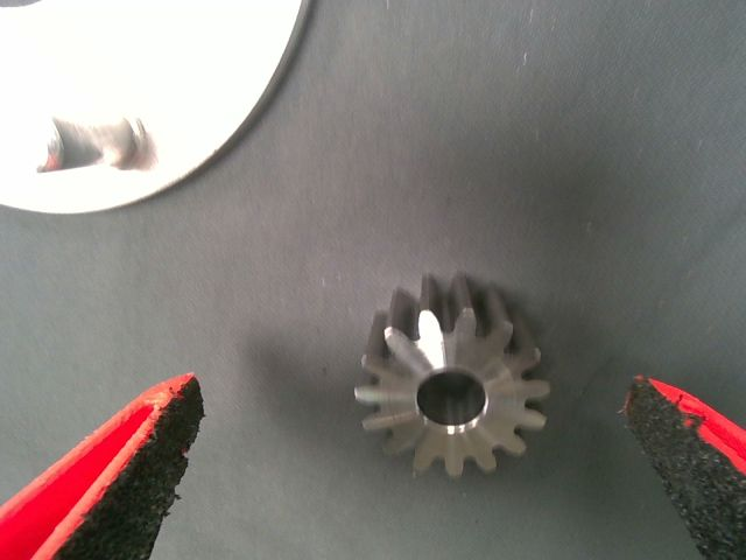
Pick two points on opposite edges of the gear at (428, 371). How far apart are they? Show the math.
Real size ≈ 4.2 cm
Endpoints: (362, 363), (548, 387)
Size in the image = √((548 − 362)² + (387 − 363)²) = 188 px
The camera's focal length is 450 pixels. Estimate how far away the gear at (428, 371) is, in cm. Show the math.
Distance = focal length × real size / size in the image = 450 × 4.2 / 188 = 10.1 cm
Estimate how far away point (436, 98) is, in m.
0.10
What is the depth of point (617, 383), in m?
0.12
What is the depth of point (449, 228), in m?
0.11
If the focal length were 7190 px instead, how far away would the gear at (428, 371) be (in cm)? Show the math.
Distance = focal length × real size / size in the image = 7190 × 4.2 / 188 = 160.6 cm
